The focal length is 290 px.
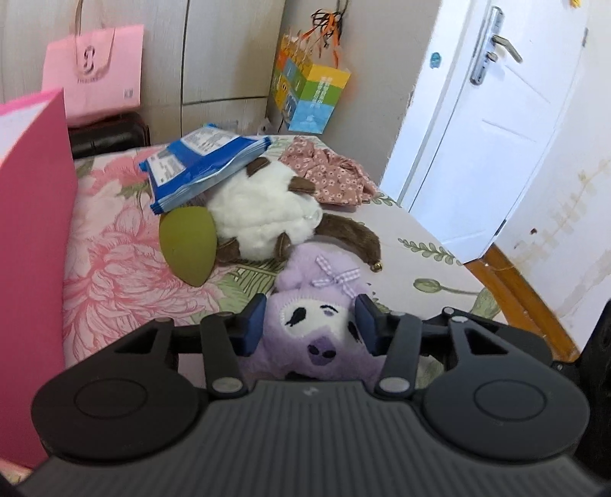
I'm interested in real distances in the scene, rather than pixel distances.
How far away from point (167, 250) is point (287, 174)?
0.315ft

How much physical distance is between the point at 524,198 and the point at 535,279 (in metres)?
0.417

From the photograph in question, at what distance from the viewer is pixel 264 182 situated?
0.594 feet

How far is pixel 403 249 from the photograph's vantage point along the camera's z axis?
26.7 centimetres

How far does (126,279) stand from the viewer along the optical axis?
0.577 feet

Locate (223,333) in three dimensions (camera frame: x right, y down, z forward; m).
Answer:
(-0.029, 0.032, 0.088)

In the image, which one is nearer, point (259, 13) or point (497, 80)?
point (497, 80)

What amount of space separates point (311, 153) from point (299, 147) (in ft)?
0.049

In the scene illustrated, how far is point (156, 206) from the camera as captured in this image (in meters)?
0.153

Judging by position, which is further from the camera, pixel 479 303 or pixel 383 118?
pixel 383 118

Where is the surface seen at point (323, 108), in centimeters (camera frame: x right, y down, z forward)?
(3.8, -33.4, 68.5)

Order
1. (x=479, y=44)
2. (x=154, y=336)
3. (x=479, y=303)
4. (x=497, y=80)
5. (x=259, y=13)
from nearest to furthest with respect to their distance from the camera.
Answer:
(x=154, y=336)
(x=479, y=303)
(x=479, y=44)
(x=497, y=80)
(x=259, y=13)

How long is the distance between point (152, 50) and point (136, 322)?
906 mm

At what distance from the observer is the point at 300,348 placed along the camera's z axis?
12.6 centimetres

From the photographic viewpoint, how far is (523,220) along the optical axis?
1142 millimetres

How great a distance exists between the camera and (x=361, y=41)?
579 millimetres

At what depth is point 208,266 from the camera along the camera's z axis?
182mm

